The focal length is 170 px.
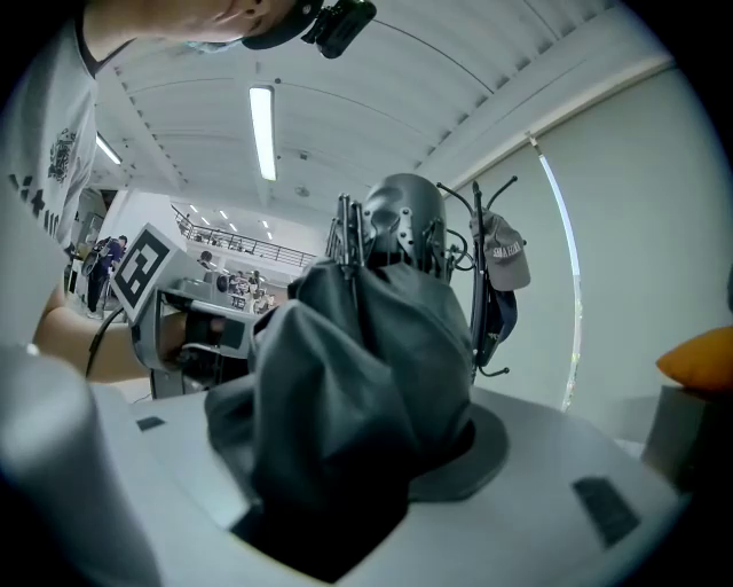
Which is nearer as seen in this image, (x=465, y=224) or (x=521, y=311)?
(x=521, y=311)

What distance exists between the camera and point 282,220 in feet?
9.445

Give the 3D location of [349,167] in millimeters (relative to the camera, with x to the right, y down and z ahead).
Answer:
(-144, -1551, 1873)

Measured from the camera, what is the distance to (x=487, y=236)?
431 mm

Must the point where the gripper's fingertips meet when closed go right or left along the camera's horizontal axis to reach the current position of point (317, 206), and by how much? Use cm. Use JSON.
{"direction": "left", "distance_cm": 75.1}

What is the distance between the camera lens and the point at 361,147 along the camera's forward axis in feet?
5.098

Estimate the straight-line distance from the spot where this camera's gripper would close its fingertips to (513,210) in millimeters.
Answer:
1450

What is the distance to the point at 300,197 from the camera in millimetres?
2563

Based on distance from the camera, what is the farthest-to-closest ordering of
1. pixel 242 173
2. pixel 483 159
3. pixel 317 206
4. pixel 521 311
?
pixel 317 206, pixel 242 173, pixel 483 159, pixel 521 311

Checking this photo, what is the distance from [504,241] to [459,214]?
4.243ft

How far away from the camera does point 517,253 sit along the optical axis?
368mm

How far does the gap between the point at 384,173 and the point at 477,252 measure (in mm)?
1921

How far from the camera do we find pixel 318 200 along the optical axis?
2.592 m

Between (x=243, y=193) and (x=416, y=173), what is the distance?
2848mm

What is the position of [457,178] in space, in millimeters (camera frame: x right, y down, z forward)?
(927, -1107, 1365)

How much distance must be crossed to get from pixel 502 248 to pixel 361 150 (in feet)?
6.344

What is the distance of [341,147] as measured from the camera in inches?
62.07

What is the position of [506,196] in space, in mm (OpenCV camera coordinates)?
(1058, -702, 943)

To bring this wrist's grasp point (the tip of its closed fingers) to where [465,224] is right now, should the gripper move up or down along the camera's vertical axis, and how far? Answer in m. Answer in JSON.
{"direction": "up", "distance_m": 0.655}

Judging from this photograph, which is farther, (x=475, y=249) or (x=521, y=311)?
(x=521, y=311)

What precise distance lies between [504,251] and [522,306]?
2.300ft

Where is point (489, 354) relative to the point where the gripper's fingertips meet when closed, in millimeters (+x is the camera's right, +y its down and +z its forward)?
(377, 126, 312)

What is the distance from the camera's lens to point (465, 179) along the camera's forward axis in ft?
4.279

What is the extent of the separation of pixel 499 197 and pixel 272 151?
2095 mm

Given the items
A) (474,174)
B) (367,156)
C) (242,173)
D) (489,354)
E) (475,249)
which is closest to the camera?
(489,354)

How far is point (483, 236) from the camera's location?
1.476 feet

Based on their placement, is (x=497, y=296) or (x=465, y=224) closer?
(x=497, y=296)
